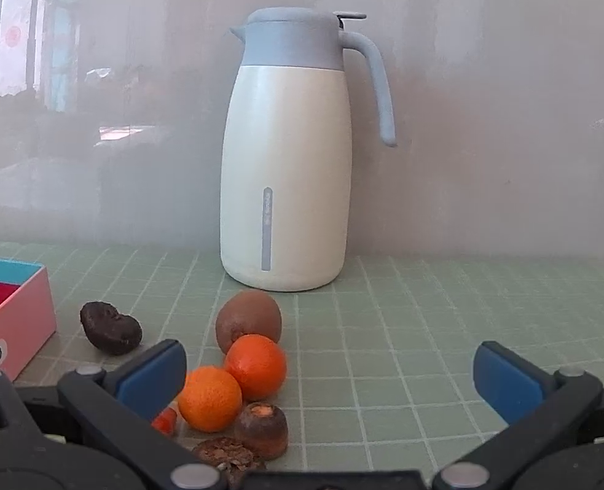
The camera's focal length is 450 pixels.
Q1. Which one is less deep in the scene, the dark wrinkled fruit seen at (110, 325) or the jug seen at (289, 164)? Answer in a sentence.
A1. That would be the dark wrinkled fruit.

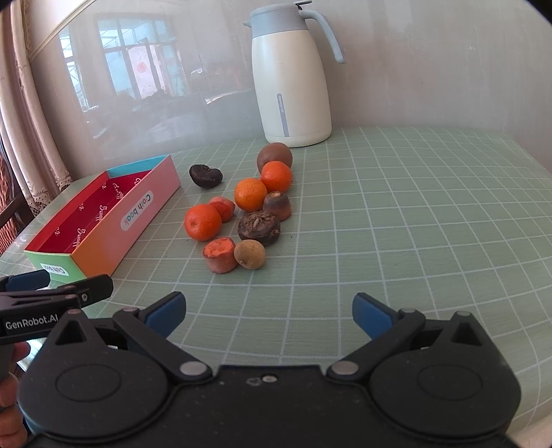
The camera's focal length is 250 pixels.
Q2. Which one is less deep in the scene, the small tan fruit seen at (249, 254) or the kiwi seen at (274, 157)? Answer in a sentence.
A2. That would be the small tan fruit.

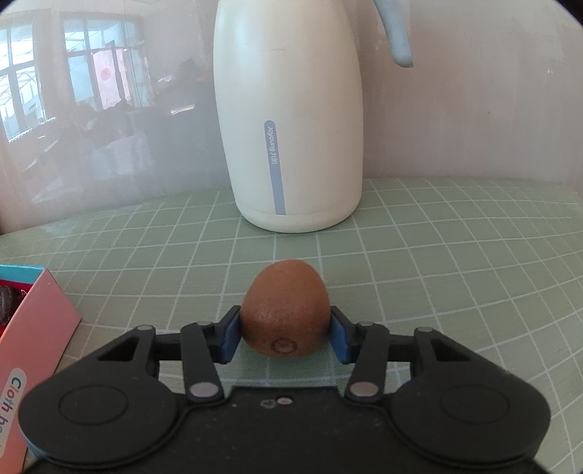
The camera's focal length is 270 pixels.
Q3. Which one is less deep in the scene, the tall white thermos jug seen at (292, 120) or the brown kiwi seen at (286, 308)? Answer in a sentence.
A3. That would be the brown kiwi.

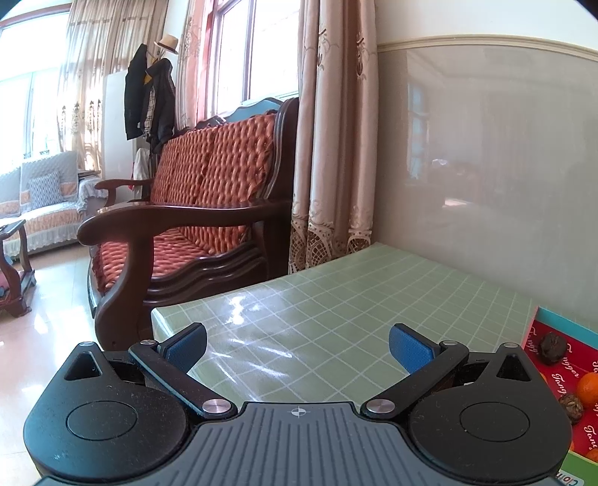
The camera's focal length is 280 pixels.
Q4. Which one is less deep in the scene, point (513, 371) or point (75, 186)? Answer in a sentence.
A4. That would be point (513, 371).

